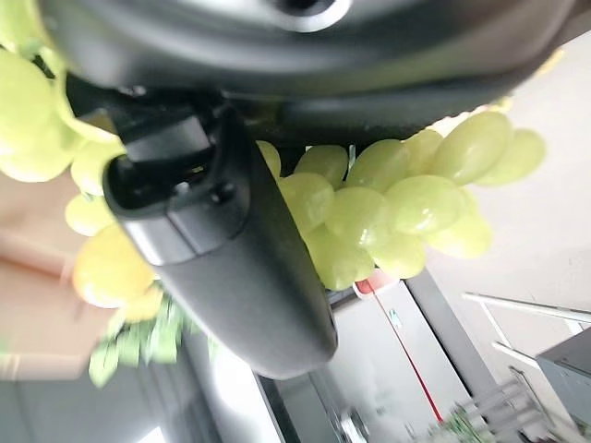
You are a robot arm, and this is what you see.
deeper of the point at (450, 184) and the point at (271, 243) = The point at (450, 184)
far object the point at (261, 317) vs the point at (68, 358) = The point at (68, 358)
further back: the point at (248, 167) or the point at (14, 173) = The point at (14, 173)
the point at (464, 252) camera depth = 5 inches
